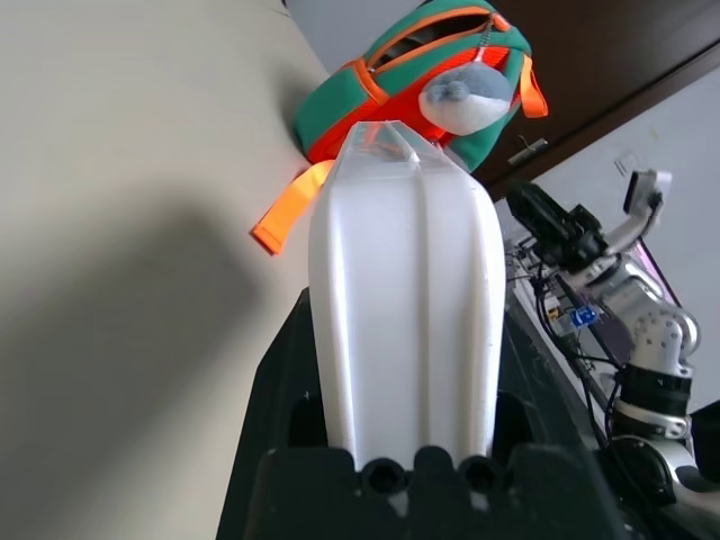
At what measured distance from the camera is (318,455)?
67 millimetres

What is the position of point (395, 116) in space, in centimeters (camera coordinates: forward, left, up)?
(45.9, -3.6, 16.1)

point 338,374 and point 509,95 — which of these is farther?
point 509,95

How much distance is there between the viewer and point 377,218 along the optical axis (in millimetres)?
70

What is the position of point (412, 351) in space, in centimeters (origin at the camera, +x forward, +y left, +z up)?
(7.3, -0.9, -1.3)

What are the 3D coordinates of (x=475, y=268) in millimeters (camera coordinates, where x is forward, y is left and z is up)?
(70, -18, 1)

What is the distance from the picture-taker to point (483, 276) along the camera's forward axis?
0.070 metres

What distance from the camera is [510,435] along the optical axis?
78 mm

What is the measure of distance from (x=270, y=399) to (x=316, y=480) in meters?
0.023

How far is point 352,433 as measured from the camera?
7.5cm

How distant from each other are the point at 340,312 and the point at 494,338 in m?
0.026

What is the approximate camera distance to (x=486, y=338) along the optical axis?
72mm

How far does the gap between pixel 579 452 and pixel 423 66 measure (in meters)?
0.444

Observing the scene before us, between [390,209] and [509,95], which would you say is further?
[509,95]

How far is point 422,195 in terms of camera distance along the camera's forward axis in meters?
0.070

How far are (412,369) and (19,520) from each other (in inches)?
6.13

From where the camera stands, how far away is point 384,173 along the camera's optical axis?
0.074 meters

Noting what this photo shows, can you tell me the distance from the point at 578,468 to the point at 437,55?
45.4 centimetres

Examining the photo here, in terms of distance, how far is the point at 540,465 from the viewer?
0.064 m

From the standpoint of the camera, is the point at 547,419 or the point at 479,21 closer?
the point at 547,419

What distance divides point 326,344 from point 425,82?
16.81 inches
